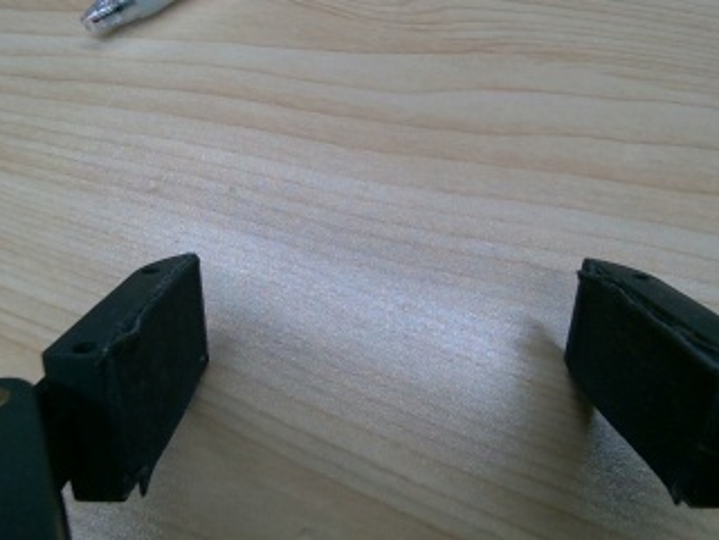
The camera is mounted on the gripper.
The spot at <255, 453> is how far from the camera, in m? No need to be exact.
roughly 0.10 meters
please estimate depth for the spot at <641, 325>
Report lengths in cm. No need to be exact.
roughly 7 centimeters
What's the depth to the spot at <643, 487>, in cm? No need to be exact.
roughly 10 centimeters
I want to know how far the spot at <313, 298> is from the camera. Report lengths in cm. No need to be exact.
roughly 11 centimeters
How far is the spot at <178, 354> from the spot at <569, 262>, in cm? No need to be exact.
roughly 9 centimeters
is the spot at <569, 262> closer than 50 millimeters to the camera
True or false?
false
